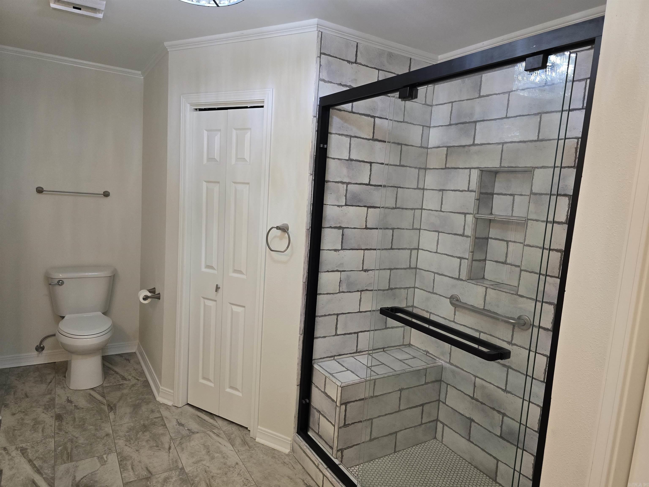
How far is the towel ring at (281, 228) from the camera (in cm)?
245.8
